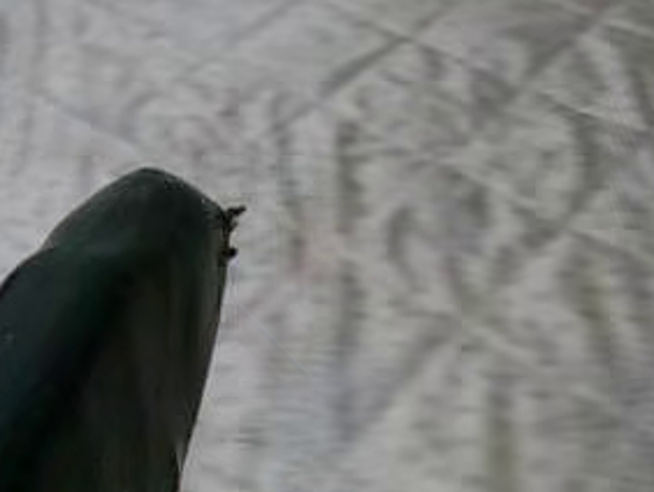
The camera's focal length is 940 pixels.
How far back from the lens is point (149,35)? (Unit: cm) 70.4 cm.
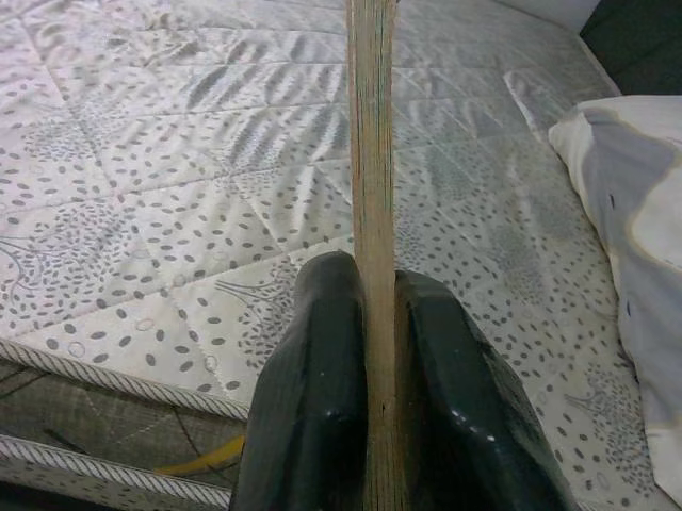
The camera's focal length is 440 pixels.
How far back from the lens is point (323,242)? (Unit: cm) 38.7 cm.
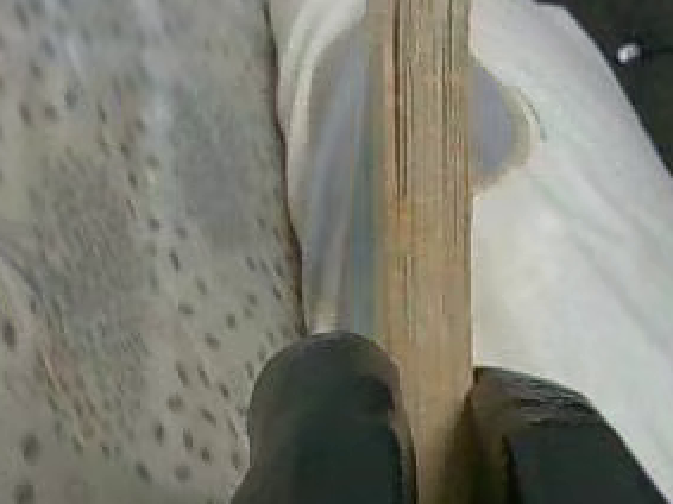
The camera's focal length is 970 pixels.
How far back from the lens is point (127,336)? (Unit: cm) 31.2 cm.
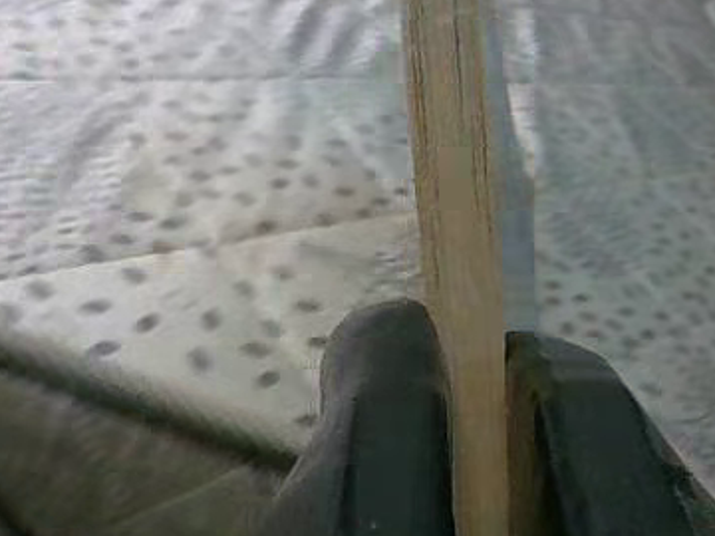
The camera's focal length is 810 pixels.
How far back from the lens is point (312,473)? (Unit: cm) 6.8 cm.
